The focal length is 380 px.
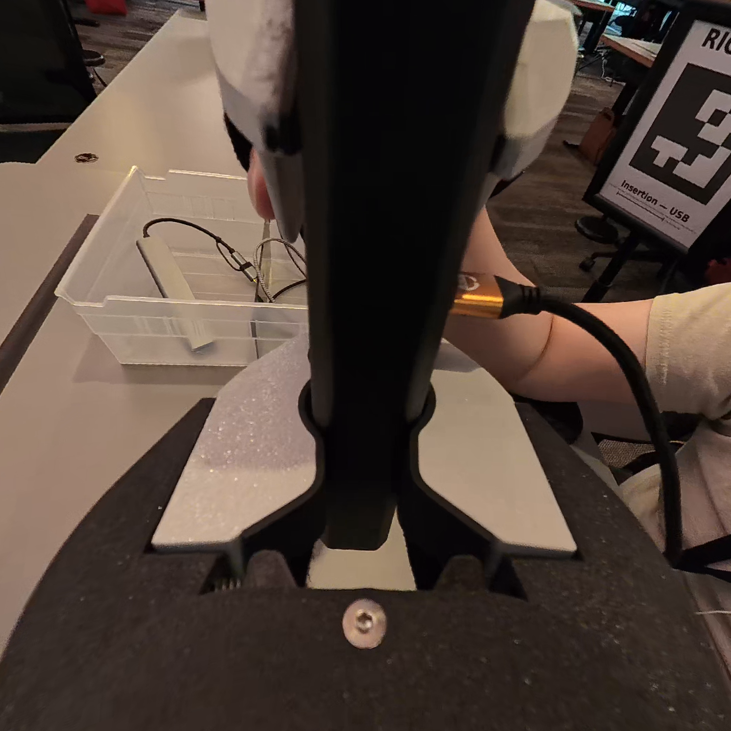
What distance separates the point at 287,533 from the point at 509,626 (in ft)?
0.126

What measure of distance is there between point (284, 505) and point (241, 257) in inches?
17.88

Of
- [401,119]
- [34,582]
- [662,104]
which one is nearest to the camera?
[401,119]

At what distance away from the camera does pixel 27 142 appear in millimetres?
1062

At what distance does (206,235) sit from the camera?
0.478 metres

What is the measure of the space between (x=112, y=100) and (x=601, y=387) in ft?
3.500

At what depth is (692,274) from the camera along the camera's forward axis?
1.805 metres

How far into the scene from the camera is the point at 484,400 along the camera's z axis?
0.309 feet

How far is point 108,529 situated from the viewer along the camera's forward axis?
2.56 inches

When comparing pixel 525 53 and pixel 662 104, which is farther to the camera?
pixel 662 104

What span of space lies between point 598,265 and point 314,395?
2.304 meters

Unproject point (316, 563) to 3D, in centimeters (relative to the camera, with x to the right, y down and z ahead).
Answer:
(-3.8, 15.3, 29.7)

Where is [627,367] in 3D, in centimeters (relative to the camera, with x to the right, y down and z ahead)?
(10.1, 0.1, 14.5)

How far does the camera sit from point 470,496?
0.232 feet

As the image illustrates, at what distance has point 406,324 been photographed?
0.207ft

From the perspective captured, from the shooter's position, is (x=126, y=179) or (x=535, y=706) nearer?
(x=535, y=706)

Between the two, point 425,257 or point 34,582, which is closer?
point 425,257

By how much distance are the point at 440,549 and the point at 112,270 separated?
0.415m

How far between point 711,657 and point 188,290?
0.442 meters

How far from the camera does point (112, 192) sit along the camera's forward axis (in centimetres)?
55.3

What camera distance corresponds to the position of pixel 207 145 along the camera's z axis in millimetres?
745

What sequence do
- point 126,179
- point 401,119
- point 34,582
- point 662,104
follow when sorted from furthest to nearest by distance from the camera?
point 662,104 > point 126,179 > point 34,582 > point 401,119

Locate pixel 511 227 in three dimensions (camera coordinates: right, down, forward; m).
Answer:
(0.801, -0.764, 2.053)
